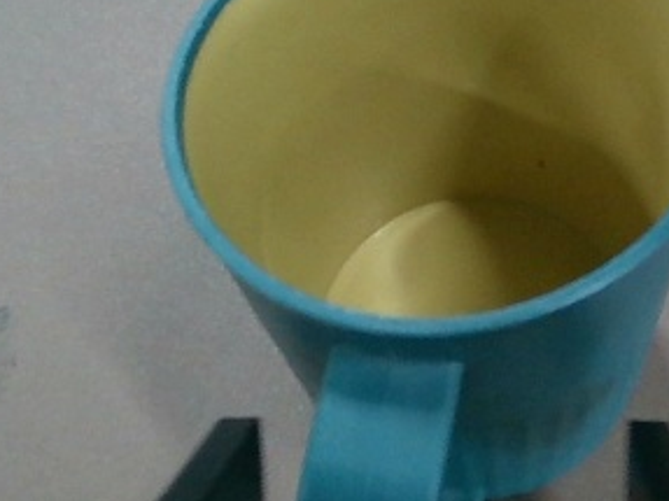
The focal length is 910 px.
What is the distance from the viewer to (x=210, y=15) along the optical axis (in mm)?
138

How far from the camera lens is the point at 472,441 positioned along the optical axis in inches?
5.36

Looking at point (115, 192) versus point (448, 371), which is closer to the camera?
point (448, 371)

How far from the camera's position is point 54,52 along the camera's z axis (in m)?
0.279

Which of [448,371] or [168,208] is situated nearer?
[448,371]

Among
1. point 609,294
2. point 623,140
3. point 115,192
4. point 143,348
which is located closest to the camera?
point 609,294

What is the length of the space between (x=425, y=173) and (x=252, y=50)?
73 millimetres

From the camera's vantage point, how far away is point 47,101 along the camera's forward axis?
0.269m

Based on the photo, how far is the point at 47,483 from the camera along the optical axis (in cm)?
21.3

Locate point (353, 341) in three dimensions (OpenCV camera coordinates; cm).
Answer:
(0.3, 1.1, 11.4)

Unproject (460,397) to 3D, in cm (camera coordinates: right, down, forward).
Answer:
(1.7, 2.0, 12.3)

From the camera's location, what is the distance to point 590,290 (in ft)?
0.355

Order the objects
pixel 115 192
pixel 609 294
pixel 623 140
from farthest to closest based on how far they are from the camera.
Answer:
pixel 115 192
pixel 623 140
pixel 609 294

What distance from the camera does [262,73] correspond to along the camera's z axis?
0.155 metres

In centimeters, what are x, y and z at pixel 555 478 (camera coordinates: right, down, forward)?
(4.4, 4.5, 17.8)

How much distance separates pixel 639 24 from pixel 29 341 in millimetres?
160

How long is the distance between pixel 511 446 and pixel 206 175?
0.063m

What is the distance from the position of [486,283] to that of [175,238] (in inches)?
3.13

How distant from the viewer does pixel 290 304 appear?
0.114 m

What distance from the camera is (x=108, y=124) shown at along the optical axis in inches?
10.30

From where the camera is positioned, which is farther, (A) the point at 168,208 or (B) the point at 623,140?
(A) the point at 168,208

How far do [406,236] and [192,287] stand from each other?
0.053 m
